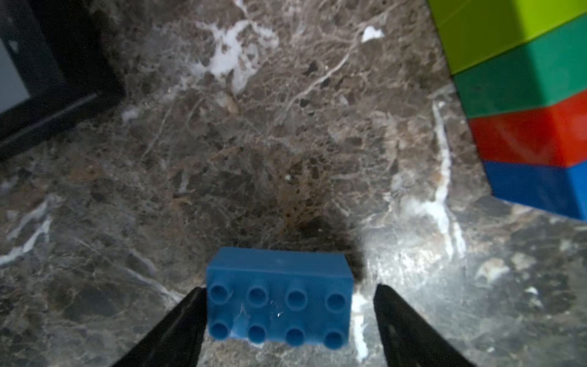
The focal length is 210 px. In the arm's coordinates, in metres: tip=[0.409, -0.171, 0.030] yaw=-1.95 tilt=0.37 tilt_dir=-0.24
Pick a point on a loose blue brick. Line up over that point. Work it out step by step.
Loose blue brick: pixel (279, 299)
Where the gripper would land: (288, 294)
Offset right in the image ≈ -0.003 m
Offset up in the image ≈ 0.005 m, ignoring height (the point only appears below the landing spot because of the viewpoint)
Image right, in the arm's axes = (cos(yaw), sin(yaw)) = (cos(-1.95), sin(-1.95)) = (-0.370, -0.929)
Image up, in the arm's axes = (-sin(yaw), cos(yaw)) = (0.929, -0.370)
Move = offset right × image right + offset up × image up = -0.003 × (-0.370, -0.929) + 0.005 × (0.929, -0.370) = (0.006, 0.001) m
Goal = tip + move = (0.409, -0.171) + (0.006, 0.001) = (0.415, -0.170) m
Length of the move = √(0.006² + 0.001²) = 0.006 m
Lined up to begin with (within 0.02 m)? 0.006 < 0.02, so yes
